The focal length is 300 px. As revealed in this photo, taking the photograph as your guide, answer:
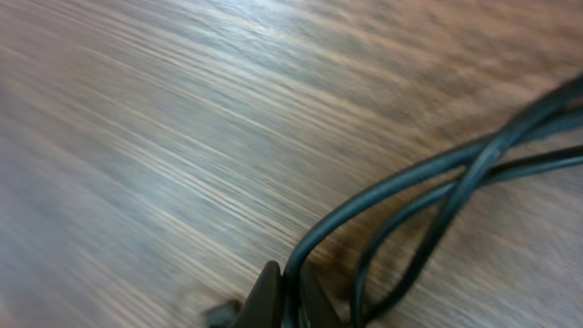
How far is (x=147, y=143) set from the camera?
0.373ft

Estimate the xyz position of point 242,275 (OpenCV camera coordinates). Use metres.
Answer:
(-0.018, 0.040, 0.109)

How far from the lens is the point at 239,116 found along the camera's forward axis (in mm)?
96

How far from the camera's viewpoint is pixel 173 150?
0.110m

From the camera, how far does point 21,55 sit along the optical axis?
0.430 feet

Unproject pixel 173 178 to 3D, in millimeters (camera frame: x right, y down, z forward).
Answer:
(-44, 6, 112)

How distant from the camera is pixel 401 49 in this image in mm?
75

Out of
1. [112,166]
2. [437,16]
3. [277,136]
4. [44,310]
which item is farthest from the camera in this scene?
[44,310]

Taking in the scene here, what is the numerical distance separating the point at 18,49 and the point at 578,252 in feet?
0.685

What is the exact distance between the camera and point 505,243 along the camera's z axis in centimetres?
7.5

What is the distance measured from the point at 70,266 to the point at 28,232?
3.4cm

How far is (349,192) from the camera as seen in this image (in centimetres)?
8.8

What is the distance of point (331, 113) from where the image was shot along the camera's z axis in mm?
85

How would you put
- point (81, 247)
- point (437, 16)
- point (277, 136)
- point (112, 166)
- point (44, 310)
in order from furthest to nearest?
1. point (44, 310)
2. point (81, 247)
3. point (112, 166)
4. point (277, 136)
5. point (437, 16)

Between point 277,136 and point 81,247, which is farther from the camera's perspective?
point 81,247

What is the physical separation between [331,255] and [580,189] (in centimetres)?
6.2

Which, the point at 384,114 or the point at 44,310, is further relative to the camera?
the point at 44,310

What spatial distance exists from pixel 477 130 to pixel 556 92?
16 mm

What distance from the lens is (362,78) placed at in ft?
0.262

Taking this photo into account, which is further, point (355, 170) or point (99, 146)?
point (99, 146)

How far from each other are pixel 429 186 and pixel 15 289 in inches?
9.30

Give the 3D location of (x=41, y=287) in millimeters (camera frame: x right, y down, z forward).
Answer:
(-140, 69, 167)

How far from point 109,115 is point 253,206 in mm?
70
